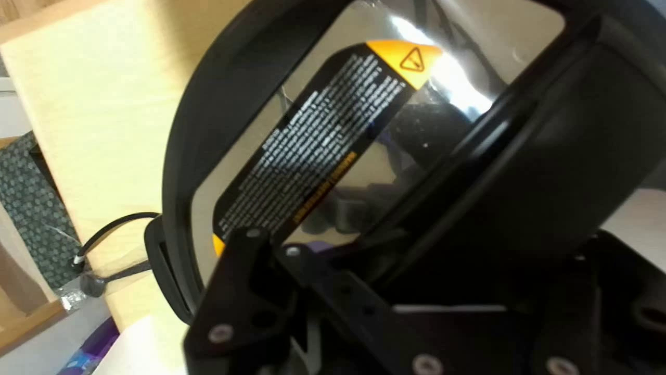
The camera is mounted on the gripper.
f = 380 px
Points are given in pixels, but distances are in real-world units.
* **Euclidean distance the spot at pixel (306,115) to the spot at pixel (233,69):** 4.2 cm.
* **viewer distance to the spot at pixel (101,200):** 50.7 cm.
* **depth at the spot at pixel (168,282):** 22.7 cm.
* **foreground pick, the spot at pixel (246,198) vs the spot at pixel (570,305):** The spot at pixel (570,305).
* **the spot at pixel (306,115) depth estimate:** 15.6 cm.
